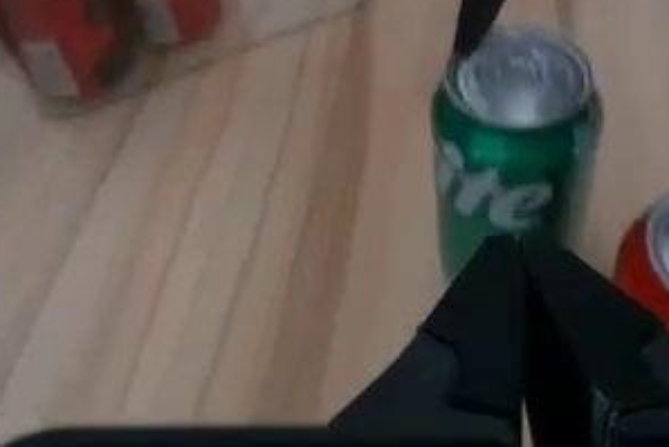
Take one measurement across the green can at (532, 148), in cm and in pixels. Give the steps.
Physical size ≈ 5.8 cm
Edge pixels: (436, 155), (595, 145)
Size in the image = sqrt((595 - 436)^2 + (155 - 145)^2) = 159 px
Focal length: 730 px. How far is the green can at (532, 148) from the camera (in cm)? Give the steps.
Distance = focal length * physical size / size in the image = 730 * 5.8 / 159 = 26.6 cm
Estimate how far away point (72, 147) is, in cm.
42.2
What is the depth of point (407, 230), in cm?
37.5
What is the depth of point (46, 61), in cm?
40.9
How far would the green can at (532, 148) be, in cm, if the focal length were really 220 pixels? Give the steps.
Distance = focal length * physical size / size in the image = 220 * 5.8 / 159 = 8.0 cm
